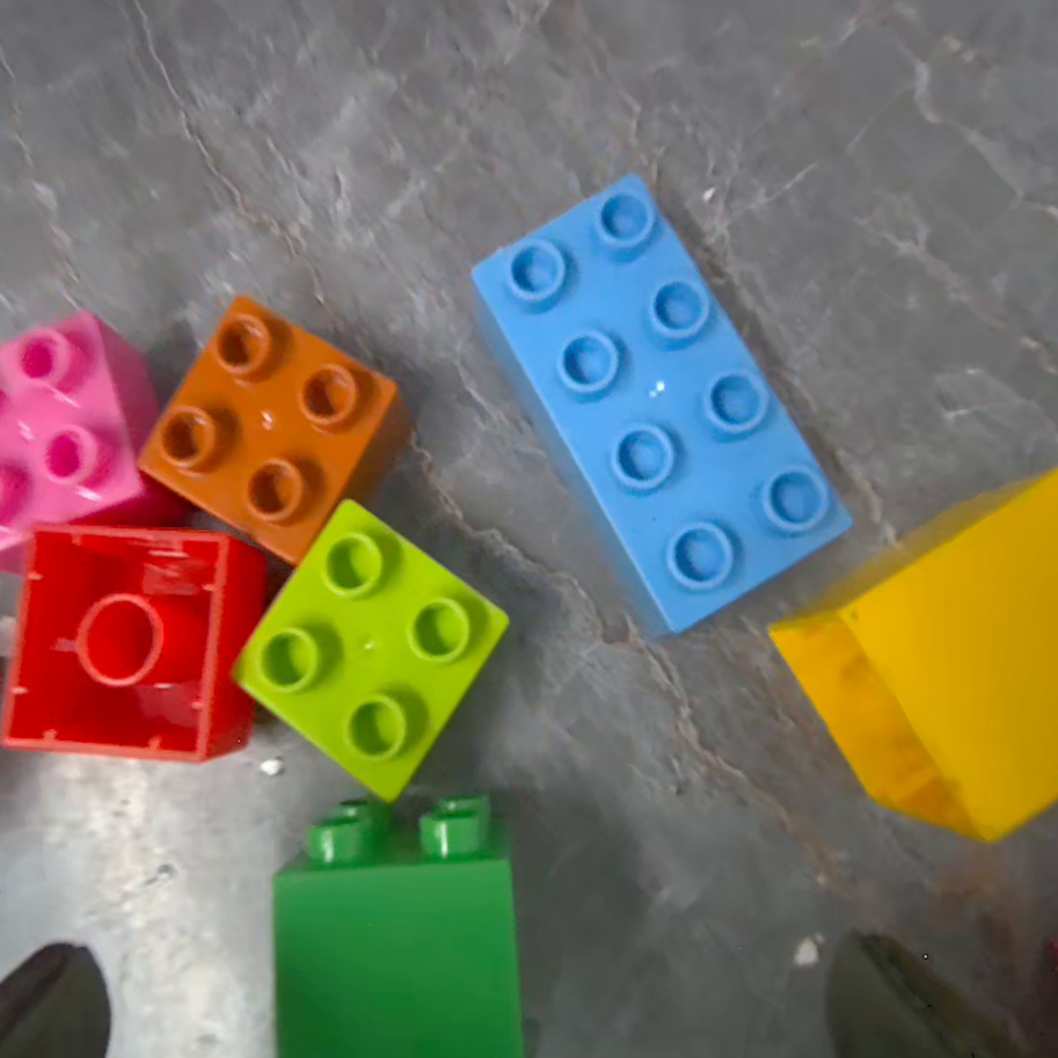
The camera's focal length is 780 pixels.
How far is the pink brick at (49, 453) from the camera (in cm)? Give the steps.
Real size ≈ 2.8 cm
Opposite edges: (13, 340), (71, 521)
Size in pixels = √((71 - 13)² + (521 - 340)²) = 190 px
Depth = focal length · real size / size in pixels = 780 · 2.8 / 190 = 11.5 cm
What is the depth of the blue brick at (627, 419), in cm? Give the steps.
Real size ≈ 3.3 cm
Opposite edges: (559, 460), (747, 348)
Size in pixels = √((747 - 559)² + (460 - 348)²) = 219 px
Depth = focal length · real size / size in pixels = 780 · 3.3 / 219 = 11.8 cm
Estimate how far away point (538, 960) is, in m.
0.13
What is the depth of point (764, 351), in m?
0.14
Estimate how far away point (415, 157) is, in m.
0.15
